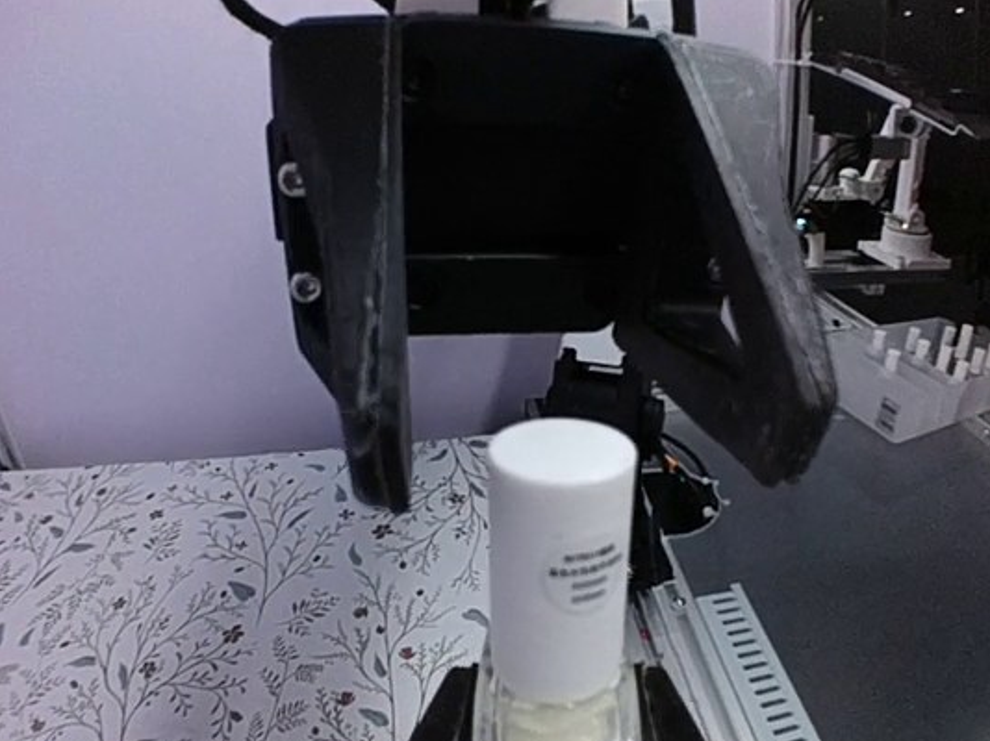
Question: Find the distance between the bottle and the camera. [cm] Return JSON.
Answer: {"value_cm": 6.7}

Question: Find the distance between the white cap near (562, 475) and the camera. [cm] Return JSON.
Answer: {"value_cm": 5.9}

Question: Now find how far the bottle near (557, 727) is from the white cap near (562, 475). [cm] Return JSON.
Answer: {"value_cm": 3.3}

Question: is the white cap near (562, 475) over 3 cm wide
Return JSON.
Answer: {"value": false}

